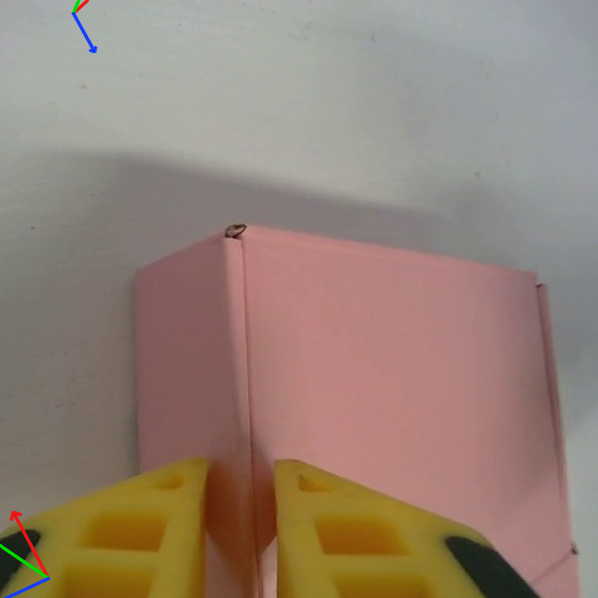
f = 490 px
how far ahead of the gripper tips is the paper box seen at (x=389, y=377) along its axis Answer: Approx. 3.1 centimeters.
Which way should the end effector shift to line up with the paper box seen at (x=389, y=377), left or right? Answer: Right.
